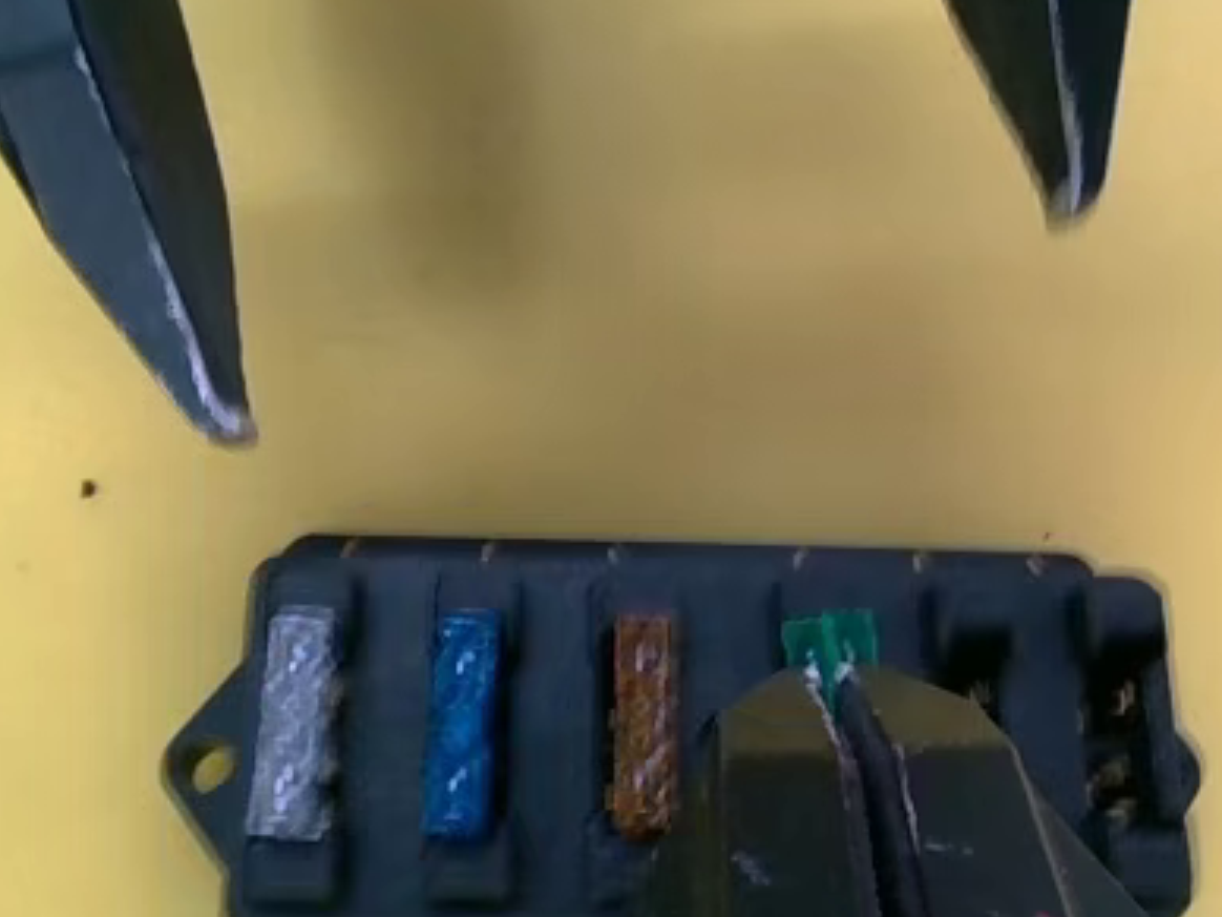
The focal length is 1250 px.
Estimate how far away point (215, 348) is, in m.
0.109
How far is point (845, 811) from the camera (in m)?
0.072
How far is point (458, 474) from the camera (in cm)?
14.6
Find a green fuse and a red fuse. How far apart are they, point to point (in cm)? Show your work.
Green fuse: pixel (829, 638), depth ~ 11.9 cm
Red fuse: pixel (647, 679), depth ~ 11.5 cm
Gap in the image plane ~ 1.7 cm
Depth gap = 11.9 - 11.5 = 0.4 cm
Straight-line distance = sqrt(gap in the image plane**2 + depth gap**2) = sqrt(1.7**2 + 0.4**2) = 1.7 cm
